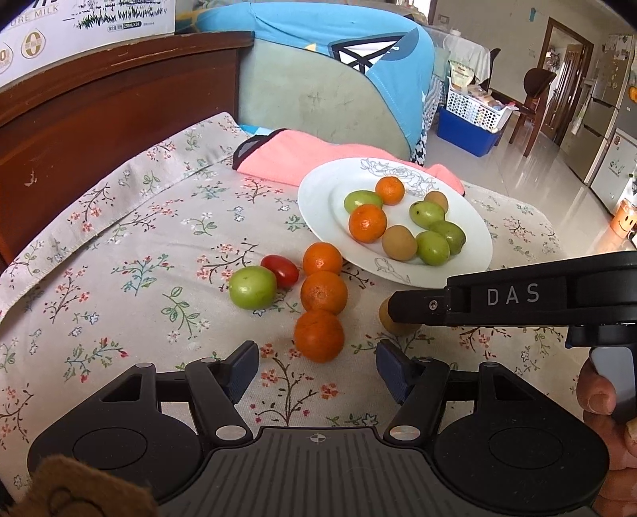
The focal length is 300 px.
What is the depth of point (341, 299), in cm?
19.2
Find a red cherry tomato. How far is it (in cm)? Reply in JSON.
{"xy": [281, 271], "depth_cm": 21.1}
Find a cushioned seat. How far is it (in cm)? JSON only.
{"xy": [319, 92], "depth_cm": 41.5}
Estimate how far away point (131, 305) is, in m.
0.188
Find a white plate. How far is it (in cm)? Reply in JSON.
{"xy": [319, 199], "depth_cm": 28.3}
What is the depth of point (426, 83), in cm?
36.8
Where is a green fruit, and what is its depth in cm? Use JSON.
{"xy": [252, 287], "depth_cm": 18.7}
